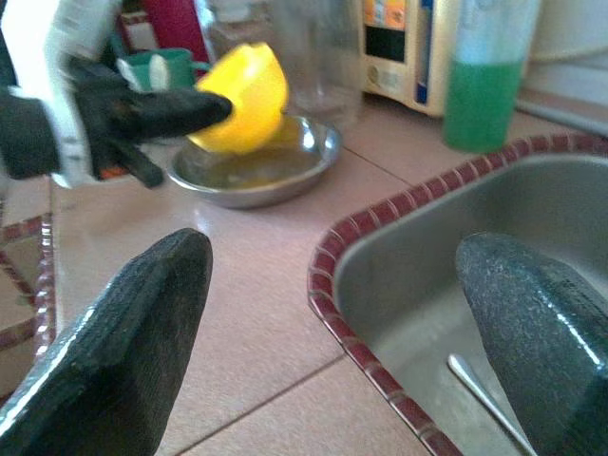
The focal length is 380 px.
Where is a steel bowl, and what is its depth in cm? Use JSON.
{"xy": [267, 176], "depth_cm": 36.5}
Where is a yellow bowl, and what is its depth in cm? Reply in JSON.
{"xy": [248, 76], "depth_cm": 30.8}
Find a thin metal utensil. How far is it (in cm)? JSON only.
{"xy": [459, 366], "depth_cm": 35.4}
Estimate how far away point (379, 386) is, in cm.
18.6
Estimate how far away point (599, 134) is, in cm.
35.1
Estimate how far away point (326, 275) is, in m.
0.257
